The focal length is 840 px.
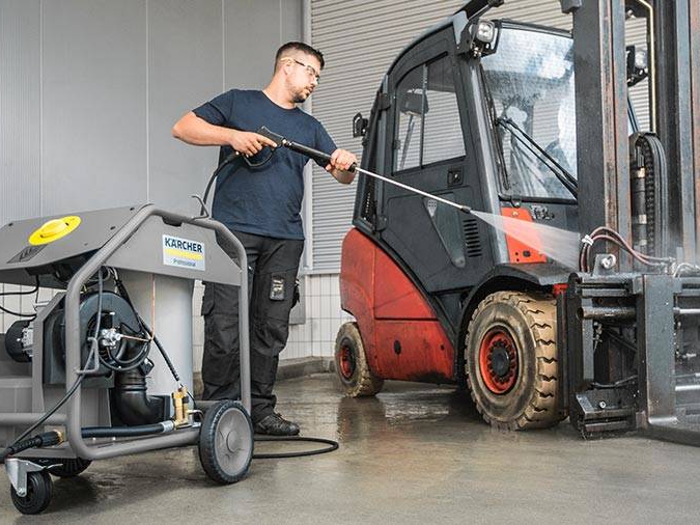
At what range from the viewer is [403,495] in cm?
250

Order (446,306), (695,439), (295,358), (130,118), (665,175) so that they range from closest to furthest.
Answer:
(695,439) < (665,175) < (446,306) < (130,118) < (295,358)

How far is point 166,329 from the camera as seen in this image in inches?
108

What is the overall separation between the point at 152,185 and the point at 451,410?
2.56 metres

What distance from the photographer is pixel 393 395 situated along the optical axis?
5.86 m

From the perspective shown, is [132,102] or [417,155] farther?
[132,102]

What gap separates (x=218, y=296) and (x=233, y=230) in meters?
0.35

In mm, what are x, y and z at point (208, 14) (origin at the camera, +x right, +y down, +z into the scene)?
(-1132, -1995, 6715)

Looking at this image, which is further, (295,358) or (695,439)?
(295,358)

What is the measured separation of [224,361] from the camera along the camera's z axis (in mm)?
3615

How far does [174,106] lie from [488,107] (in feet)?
9.03

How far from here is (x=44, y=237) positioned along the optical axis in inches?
98.8

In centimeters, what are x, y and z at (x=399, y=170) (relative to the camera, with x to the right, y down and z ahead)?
(29, -53, 479)

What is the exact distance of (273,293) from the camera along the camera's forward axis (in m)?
3.87

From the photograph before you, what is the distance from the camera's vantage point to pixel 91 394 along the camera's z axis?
98.5 inches

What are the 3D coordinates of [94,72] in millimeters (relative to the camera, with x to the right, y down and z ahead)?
(-1599, -1193, 5245)

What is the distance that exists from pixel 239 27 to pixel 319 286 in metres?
2.61

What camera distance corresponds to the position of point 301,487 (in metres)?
2.67

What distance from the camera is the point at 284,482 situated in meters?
2.74

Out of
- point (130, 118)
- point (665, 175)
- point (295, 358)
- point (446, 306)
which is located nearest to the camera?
point (665, 175)

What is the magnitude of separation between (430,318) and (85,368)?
2.51 m

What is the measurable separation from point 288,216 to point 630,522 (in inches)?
88.4

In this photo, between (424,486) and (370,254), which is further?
(370,254)
